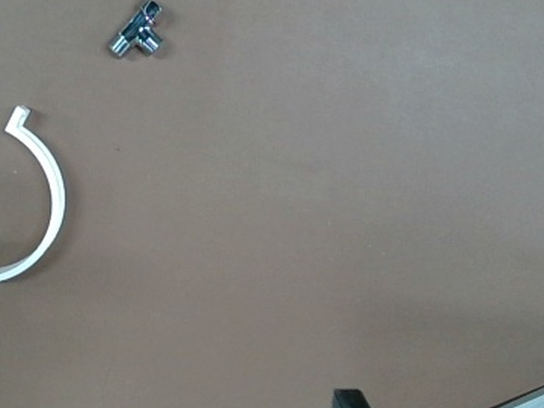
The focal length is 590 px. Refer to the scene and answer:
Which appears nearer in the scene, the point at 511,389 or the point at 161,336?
the point at 161,336

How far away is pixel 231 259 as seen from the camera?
1.900ft

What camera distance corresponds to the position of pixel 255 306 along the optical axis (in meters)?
0.592

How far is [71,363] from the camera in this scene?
57.3cm

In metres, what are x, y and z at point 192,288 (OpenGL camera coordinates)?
(-0.080, -0.084, -0.578)

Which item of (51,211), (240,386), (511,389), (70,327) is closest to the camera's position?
(51,211)

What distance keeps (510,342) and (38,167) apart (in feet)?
1.673

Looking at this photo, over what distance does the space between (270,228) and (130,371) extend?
20.4 cm

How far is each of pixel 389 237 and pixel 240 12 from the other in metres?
0.263

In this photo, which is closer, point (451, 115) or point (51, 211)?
point (51, 211)

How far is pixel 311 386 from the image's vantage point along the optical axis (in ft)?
2.027

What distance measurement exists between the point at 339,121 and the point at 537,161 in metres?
0.203

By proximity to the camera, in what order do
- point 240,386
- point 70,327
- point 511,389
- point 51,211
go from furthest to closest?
point 511,389 → point 240,386 → point 70,327 → point 51,211

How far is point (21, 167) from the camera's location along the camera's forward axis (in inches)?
20.83

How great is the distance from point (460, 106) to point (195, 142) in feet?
0.848

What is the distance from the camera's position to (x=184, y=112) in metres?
0.544

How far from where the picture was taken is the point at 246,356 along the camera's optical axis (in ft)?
1.972

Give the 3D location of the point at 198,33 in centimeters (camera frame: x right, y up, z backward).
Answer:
(-6.9, 15.8, -53.3)

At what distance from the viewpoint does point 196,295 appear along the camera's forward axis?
22.86 inches

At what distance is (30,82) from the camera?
516mm

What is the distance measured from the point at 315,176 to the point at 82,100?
0.770 feet

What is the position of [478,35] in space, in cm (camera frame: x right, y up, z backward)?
(19.4, 16.1, -57.5)

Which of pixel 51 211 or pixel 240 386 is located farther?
pixel 240 386
